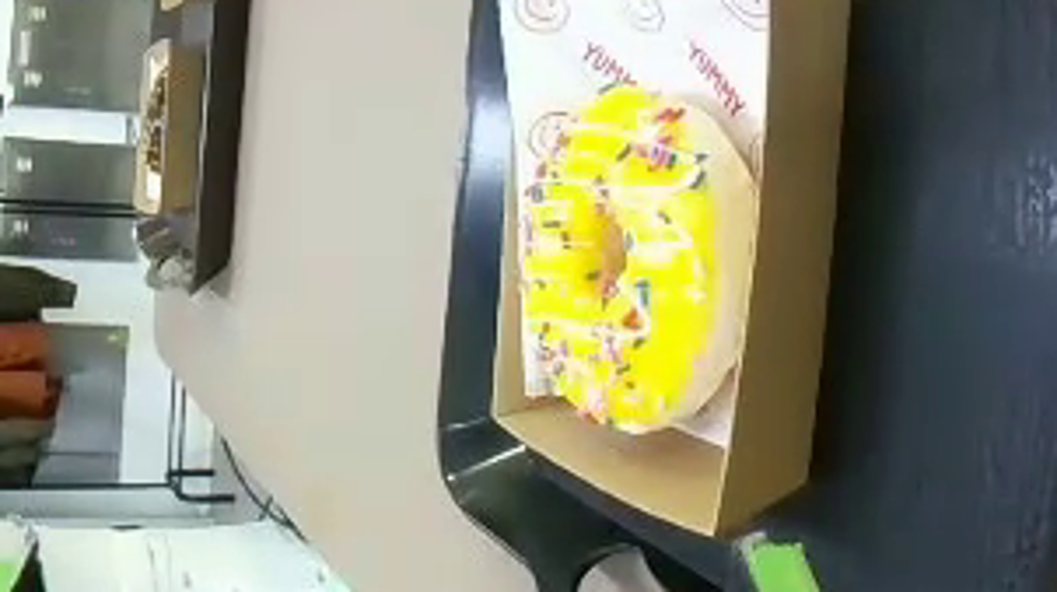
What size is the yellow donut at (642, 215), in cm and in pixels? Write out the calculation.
True size: about 8.9 cm
Edge pixels: (610, 425), (655, 95)
Apparent size = sqrt((655 - 610)^2 + (425 - 95)^2) = 333 px
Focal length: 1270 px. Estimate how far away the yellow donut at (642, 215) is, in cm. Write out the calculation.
Distance from the camera = focal length * true size / apparent size = 1270 * 8.9 / 333 = 33.9 cm
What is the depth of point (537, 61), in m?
0.385
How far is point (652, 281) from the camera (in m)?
0.319
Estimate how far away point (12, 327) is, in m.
4.137
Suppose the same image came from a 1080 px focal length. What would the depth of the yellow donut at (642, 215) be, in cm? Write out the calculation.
Distance from the camera = focal length * true size / apparent size = 1080 * 8.9 / 333 = 28.9 cm
